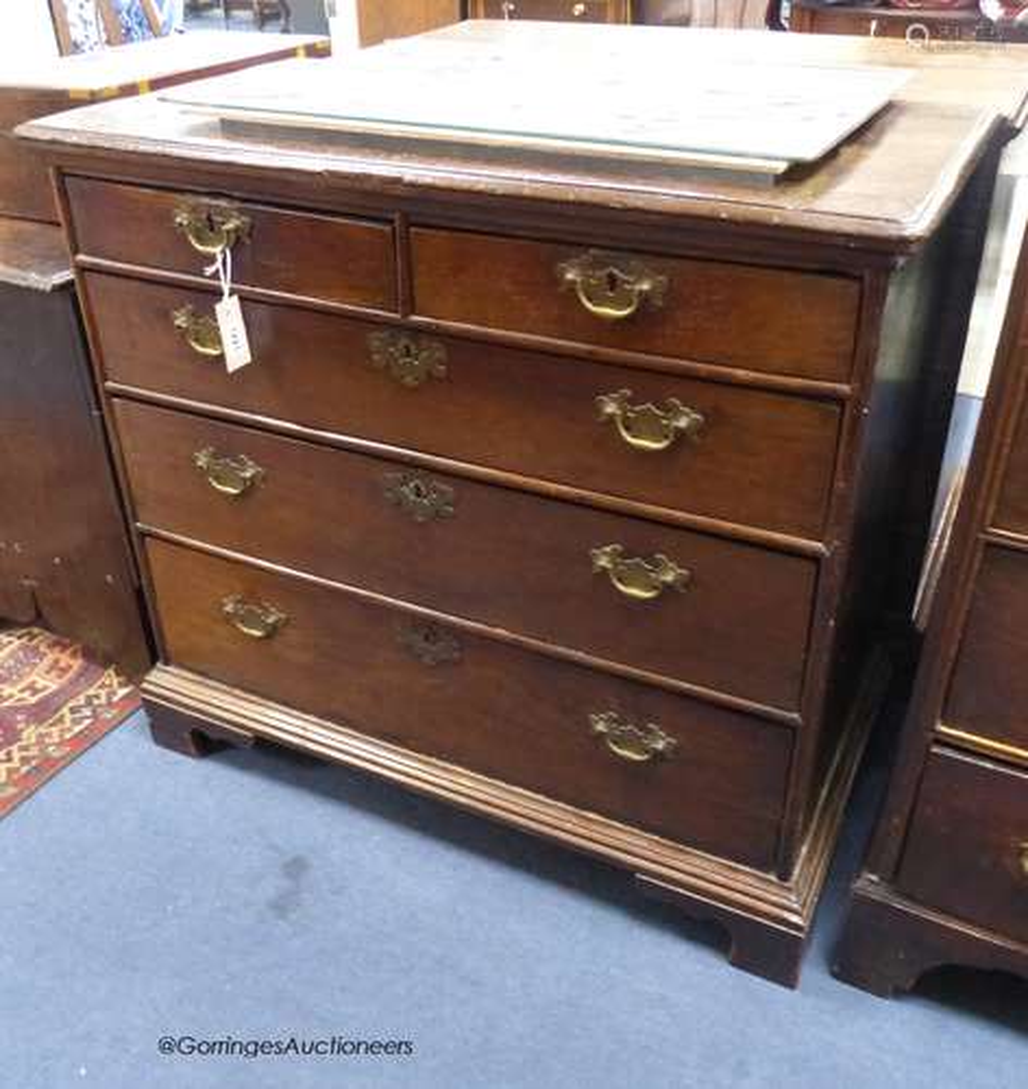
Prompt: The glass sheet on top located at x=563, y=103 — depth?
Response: 179.3 centimeters

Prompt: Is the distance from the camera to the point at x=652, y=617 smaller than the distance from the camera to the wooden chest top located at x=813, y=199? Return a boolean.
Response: false

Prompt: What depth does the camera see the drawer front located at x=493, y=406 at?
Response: 179.2 centimeters

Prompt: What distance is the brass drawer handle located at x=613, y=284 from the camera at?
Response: 165.0 centimeters

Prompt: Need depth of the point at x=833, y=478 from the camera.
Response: 164.9 centimeters

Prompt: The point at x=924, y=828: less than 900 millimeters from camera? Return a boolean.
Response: false

